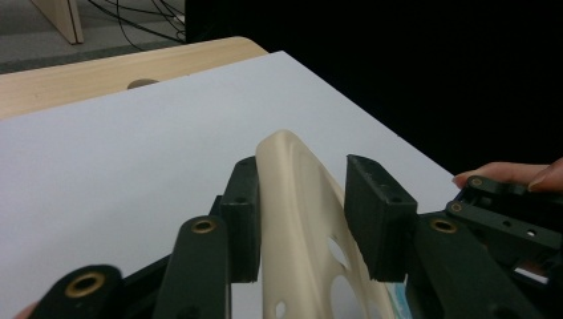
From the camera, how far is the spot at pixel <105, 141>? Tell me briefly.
The depth at the spot at pixel <105, 141> is 0.279 meters.

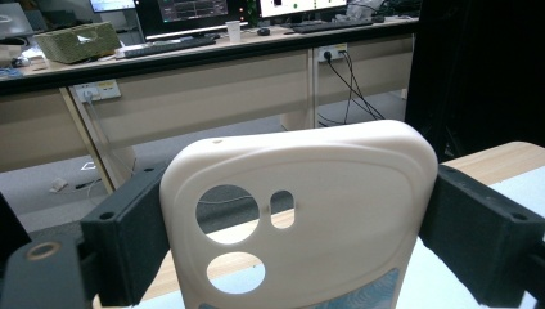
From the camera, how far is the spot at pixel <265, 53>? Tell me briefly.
The depth at the spot at pixel <265, 53> is 0.965 meters.

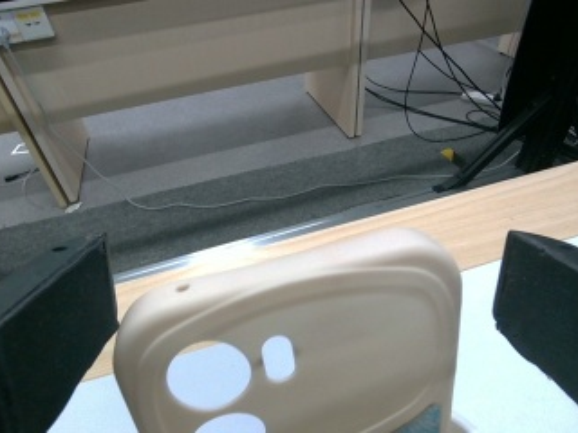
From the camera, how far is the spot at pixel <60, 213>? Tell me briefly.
The depth at the spot at pixel <60, 213> is 1.489 meters.

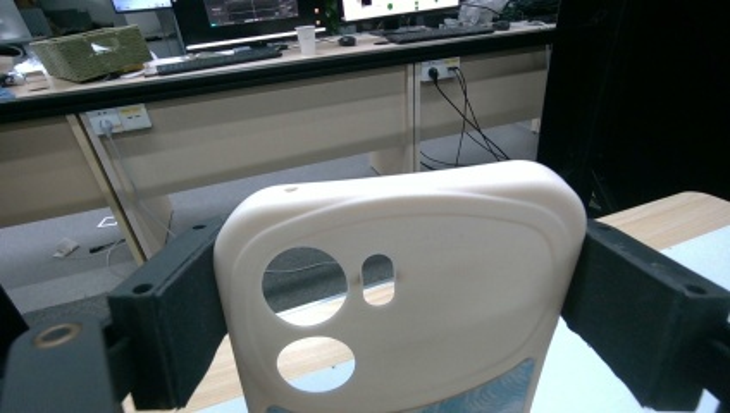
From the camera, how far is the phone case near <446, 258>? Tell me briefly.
The depth at the phone case near <446, 258> is 0.082 meters.

